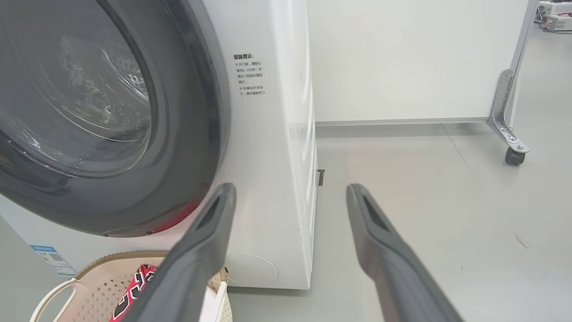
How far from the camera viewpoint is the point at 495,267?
1.817 feet

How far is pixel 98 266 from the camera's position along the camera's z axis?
0.494 meters

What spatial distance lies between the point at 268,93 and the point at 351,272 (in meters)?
0.437

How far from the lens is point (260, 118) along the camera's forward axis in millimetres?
348

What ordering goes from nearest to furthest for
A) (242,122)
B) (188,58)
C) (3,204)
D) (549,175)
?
(188,58) → (242,122) → (3,204) → (549,175)

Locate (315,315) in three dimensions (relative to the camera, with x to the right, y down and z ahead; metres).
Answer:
(0.057, 0.294, 0.513)

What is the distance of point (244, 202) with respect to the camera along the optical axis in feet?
1.386

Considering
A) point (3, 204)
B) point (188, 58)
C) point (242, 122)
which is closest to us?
point (188, 58)

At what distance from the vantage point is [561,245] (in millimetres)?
575

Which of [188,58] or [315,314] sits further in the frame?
[315,314]

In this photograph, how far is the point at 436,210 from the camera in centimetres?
71.4

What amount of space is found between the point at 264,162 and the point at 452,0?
0.746 metres

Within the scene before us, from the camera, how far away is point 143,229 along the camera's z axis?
41.5cm

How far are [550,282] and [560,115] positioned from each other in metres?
0.827

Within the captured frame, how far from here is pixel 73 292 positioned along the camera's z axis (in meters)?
0.458

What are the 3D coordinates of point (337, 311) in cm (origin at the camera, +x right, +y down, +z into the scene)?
(9.8, 28.7, 51.7)

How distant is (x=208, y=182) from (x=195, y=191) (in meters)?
0.024

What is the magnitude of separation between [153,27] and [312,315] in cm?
51.6

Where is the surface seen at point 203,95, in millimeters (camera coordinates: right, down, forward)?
(-84, -67, 294)

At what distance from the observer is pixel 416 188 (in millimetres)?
799

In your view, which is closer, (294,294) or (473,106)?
(294,294)

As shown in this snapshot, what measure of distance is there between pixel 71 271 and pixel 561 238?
1.093 m

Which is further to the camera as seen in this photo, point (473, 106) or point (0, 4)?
point (473, 106)
